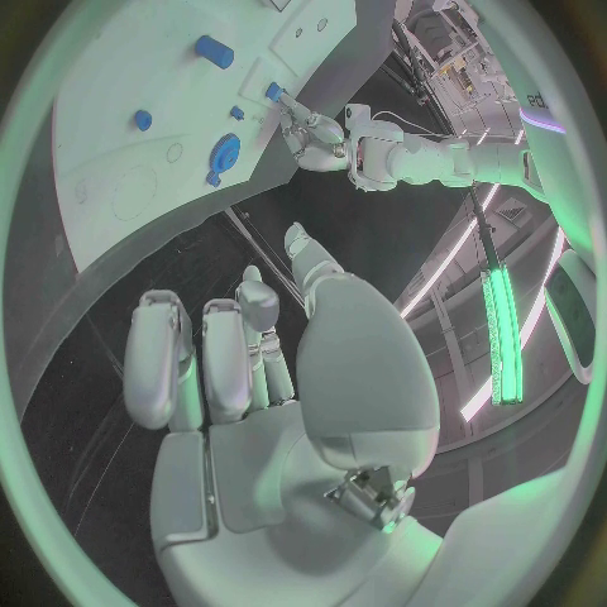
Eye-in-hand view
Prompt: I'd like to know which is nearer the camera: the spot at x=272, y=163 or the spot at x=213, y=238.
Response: the spot at x=272, y=163

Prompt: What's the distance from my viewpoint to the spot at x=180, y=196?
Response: 8.5 inches

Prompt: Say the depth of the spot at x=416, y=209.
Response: 40.3 inches

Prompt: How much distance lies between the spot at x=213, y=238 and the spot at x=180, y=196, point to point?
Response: 24.3 inches

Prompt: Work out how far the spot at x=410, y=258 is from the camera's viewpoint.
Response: 45.6 inches

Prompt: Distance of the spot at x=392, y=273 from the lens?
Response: 47.5 inches

